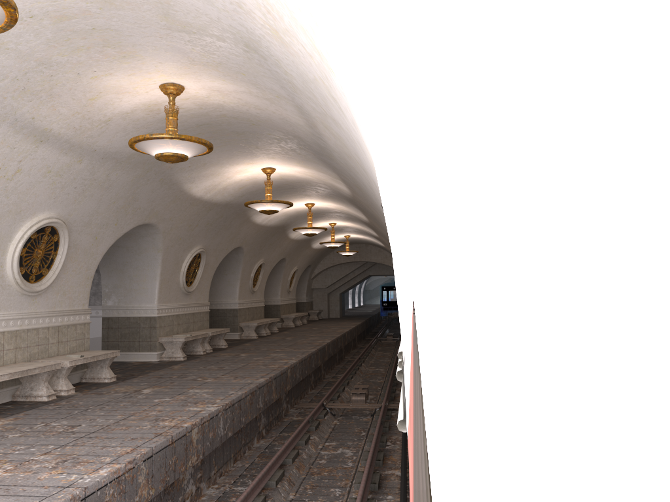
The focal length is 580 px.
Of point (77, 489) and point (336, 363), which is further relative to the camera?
point (336, 363)

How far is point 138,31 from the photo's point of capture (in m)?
5.65

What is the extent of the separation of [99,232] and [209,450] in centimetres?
472

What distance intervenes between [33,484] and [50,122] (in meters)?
4.43

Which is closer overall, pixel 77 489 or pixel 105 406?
pixel 77 489

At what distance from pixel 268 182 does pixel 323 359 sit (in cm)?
600

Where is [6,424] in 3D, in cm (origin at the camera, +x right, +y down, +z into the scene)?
(-373, 197, 658)

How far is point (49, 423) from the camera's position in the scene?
661cm

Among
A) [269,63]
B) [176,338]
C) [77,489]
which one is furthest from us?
[176,338]

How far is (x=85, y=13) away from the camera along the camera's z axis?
5.29 meters

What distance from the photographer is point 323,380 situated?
16.3 metres

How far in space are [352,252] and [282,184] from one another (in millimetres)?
12595

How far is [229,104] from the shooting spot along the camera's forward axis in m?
7.79

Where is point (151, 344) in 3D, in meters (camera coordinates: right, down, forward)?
(-4.04, 2.06, 12.76)

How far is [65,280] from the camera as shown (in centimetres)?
936

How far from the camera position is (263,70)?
570 centimetres

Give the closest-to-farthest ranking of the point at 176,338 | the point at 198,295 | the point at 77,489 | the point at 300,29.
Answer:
1. the point at 300,29
2. the point at 77,489
3. the point at 176,338
4. the point at 198,295

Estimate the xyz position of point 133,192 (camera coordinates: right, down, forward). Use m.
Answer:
(-3.49, -1.02, 10.07)

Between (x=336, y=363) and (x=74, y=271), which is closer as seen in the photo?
(x=74, y=271)

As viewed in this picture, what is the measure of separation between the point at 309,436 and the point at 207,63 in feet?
20.7

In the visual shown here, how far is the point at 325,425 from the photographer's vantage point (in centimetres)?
1097

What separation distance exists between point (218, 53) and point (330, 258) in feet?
83.4

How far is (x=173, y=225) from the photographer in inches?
487
